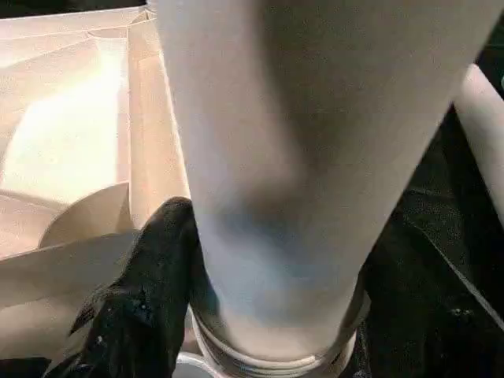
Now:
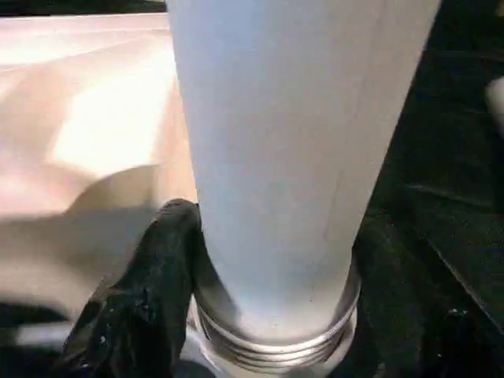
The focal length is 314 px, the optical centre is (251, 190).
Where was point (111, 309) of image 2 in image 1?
on the gripper
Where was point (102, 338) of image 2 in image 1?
on the gripper
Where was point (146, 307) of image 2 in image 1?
on the gripper
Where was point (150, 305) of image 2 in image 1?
on the gripper
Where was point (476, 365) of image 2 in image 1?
on the gripper
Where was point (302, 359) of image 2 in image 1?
out of view
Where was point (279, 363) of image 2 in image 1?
out of view
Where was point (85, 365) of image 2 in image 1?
on the gripper
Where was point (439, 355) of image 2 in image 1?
on the gripper
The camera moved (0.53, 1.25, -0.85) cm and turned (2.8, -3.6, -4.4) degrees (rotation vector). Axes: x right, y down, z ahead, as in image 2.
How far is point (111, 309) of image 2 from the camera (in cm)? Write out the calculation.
In image 1: it moves with the camera, so can't triangulate
Depth ≈ 5.5 cm
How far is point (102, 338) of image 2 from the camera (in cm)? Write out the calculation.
In image 1: it moves with the camera, so can't triangulate
Depth ≈ 5.2 cm
